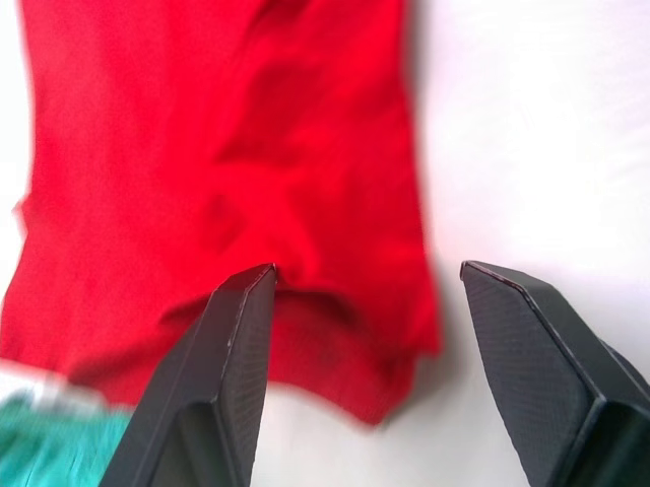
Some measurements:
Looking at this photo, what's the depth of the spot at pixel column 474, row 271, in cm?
10 centimeters
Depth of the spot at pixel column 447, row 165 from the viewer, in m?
0.12 meters
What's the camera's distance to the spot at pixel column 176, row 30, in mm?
165 millimeters
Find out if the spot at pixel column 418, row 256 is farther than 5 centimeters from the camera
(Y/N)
Y
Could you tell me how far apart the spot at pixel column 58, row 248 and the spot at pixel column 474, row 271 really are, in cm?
21 centimeters
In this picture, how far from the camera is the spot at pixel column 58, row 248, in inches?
8 inches
